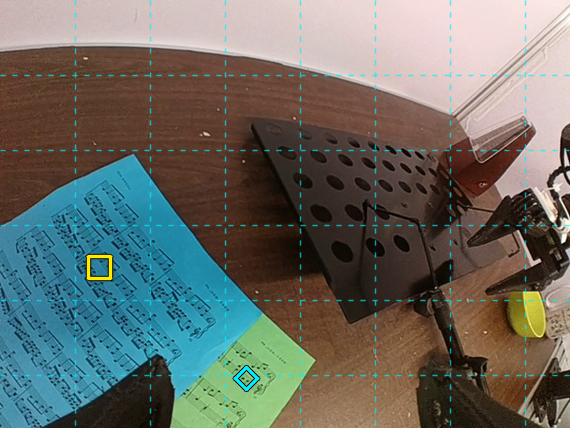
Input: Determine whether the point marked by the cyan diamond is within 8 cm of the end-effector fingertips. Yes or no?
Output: no
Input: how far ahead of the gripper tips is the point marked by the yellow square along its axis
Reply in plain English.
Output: Approx. 11.4 cm.
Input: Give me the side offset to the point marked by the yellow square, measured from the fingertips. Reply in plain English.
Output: Something like 16.4 cm left.
